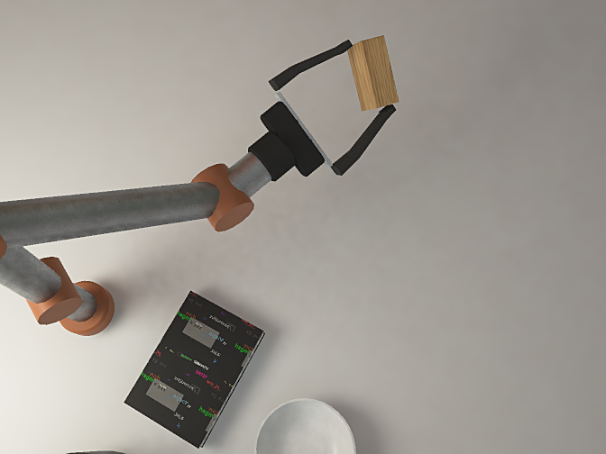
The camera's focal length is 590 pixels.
the block located at 372,73 range from camera	822 mm
the book located at 195,369 distance from lens	877 mm
less depth (the spot at pixel 234,194 vs the spot at pixel 501,140)	the spot at pixel 234,194
the spot at pixel 357,332 ↔ the spot at pixel 298,402 distance	141 mm
the spot at pixel 240,337/the spot at pixel 42,202 farther from lens	the spot at pixel 240,337
the spot at pixel 357,332 z distance from camera	920 mm
the spot at pixel 298,402 depth value	859 mm
depth to the spot at pixel 174,406	862 mm
